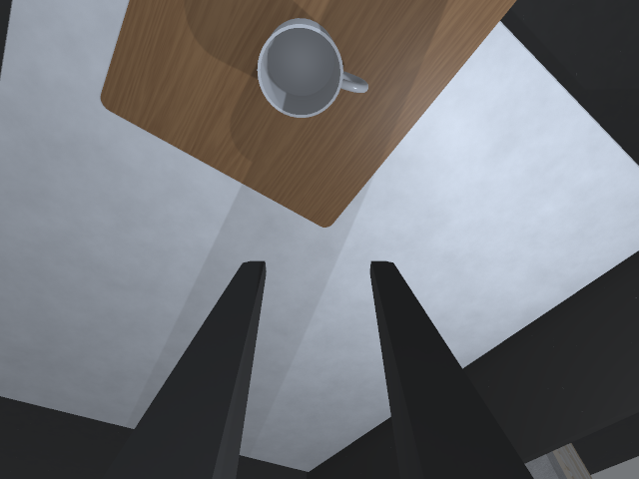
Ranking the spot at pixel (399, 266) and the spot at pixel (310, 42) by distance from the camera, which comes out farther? The spot at pixel (399, 266)
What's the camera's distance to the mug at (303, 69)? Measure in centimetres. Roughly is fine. 44 centimetres
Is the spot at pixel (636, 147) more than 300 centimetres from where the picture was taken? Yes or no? No
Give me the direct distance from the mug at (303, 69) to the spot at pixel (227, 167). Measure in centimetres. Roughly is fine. 18 centimetres
